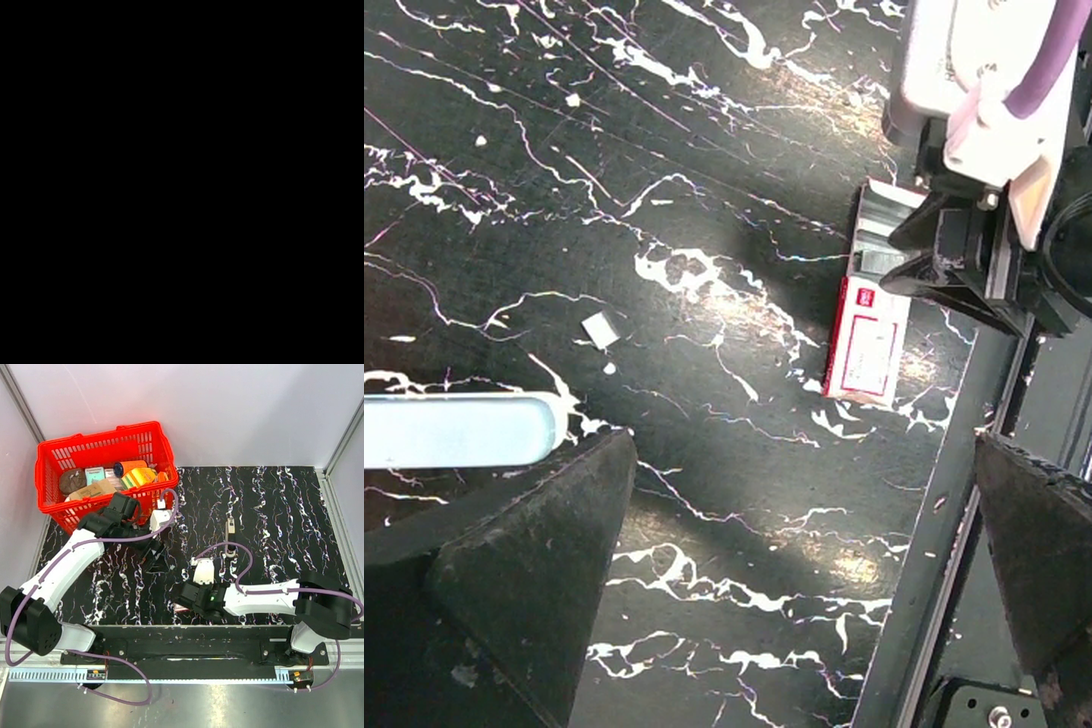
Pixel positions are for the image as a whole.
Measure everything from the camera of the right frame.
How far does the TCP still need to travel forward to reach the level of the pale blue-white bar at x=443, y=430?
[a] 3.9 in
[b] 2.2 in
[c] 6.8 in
b
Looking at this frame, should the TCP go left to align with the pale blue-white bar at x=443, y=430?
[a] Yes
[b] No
a
